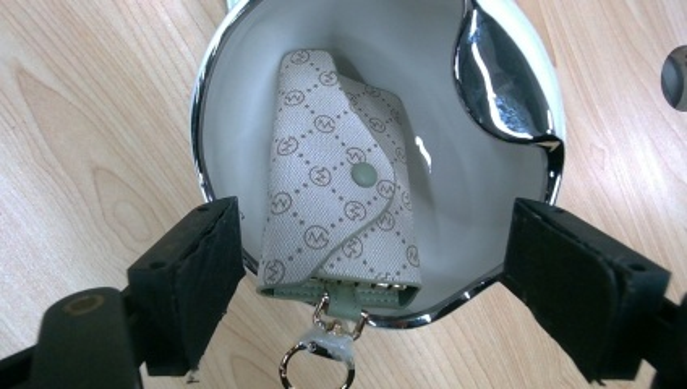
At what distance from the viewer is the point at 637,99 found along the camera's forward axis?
0.257 m

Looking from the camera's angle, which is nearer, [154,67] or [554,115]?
[554,115]

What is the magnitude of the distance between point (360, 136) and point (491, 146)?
0.051 m

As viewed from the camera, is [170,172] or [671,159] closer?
[170,172]

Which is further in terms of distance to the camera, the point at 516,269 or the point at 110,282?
the point at 110,282

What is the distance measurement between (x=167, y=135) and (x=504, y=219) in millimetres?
167

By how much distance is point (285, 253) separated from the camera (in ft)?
0.376

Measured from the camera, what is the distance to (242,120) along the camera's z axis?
0.145 meters

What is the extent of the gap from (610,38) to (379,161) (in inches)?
8.99

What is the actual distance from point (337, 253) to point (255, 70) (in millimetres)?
85

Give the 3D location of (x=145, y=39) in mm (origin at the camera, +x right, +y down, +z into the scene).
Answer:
(-102, -80, 181)

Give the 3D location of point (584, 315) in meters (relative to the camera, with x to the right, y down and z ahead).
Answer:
(0.047, 0.024, 0.068)

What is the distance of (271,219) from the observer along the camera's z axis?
122mm

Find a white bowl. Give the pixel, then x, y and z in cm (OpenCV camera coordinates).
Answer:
(494,211), at (6.0, 0.7, 13.9)

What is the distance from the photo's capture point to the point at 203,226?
0.254 ft

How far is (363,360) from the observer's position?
21.9cm

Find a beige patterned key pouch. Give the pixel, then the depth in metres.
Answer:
[341,174], 0.133 metres

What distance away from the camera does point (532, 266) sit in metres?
0.084

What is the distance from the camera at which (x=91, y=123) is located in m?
0.178
